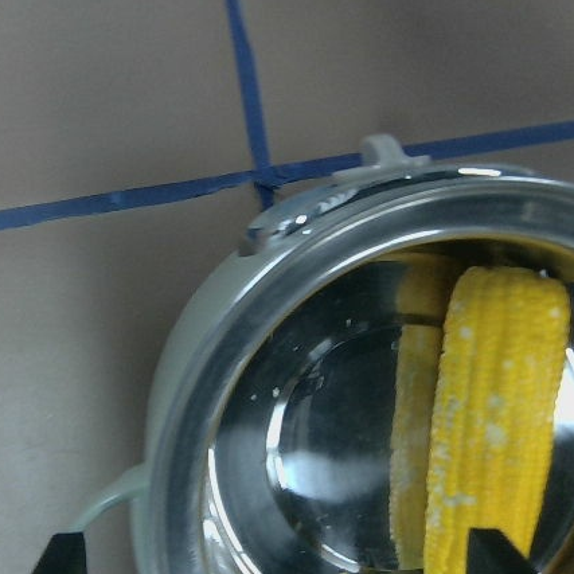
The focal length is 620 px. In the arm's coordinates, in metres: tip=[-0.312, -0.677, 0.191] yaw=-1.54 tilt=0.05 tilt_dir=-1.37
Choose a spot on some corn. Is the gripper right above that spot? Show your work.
Corn: at (507, 316)
Going straight down, the gripper lands at: (235, 419)
Error right in the image ≈ 0.111 m
Error up in the image ≈ 0.050 m
Image right, in the arm's axes = (cos(yaw), sin(yaw)) = (cos(-1.54), sin(-1.54)) = (0.031, -1.000)
Image up, in the arm's axes = (-sin(yaw), cos(yaw)) = (1.000, 0.031)
Move = error right * image right + error up * image up = 0.111 * (0.031, -1.000) + 0.050 * (1.000, 0.031) = (0.053, -0.109) m
New position = tip + move = (-0.312, -0.677) + (0.053, -0.109) = (-0.259, -0.786) m
Length of the move = sqrt(0.053^2 + (-0.109)^2) = 0.121 m
Lined up (within 0.02 m)? 0.121 >= 0.02, so no
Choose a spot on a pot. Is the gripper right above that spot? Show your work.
Pot: at (260, 488)
Going straight down, the gripper lands at: (235, 419)
Error right in the image ≈ 0.012 m
Error up in the image ≈ -0.036 m
Image right, in the arm's axes = (cos(yaw), sin(yaw)) = (cos(-1.54), sin(-1.54)) = (0.031, -1.000)
Image up, in the arm's axes = (-sin(yaw), cos(yaw)) = (1.000, 0.031)
Move = error right * image right + error up * image up = 0.012 * (0.031, -1.000) + (-0.036) * (1.000, 0.031) = (-0.036, -0.013) m
New position = tip + move = (-0.312, -0.677) + (-0.036, -0.013) = (-0.348, -0.690) m
Length of the move = sqrt((-0.036)^2 + (-0.013)^2) = 0.038 m
Lined up (within 0.02 m)? 0.038 >= 0.02, so no
